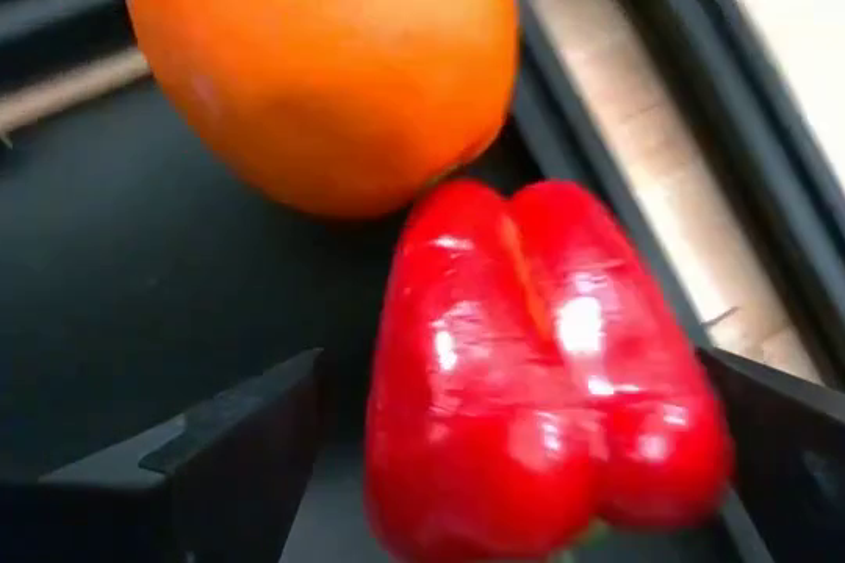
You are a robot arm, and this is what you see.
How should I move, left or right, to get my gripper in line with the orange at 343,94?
Left.
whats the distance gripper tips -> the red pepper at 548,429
Around 33 millimeters.
